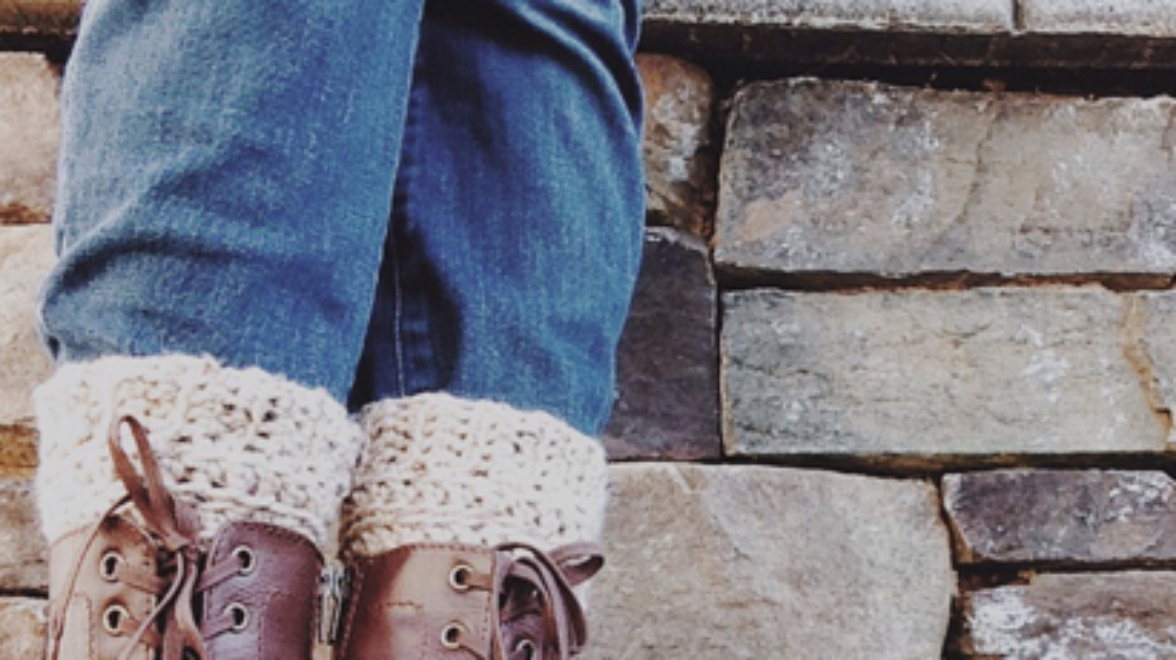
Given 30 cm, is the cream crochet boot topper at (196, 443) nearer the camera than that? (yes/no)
no
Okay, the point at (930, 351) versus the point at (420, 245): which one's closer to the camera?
The point at (420, 245) sits closer.
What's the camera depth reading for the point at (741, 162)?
Somewhere near 114.8 cm.
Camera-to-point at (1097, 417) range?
Roughly 114.6 cm.
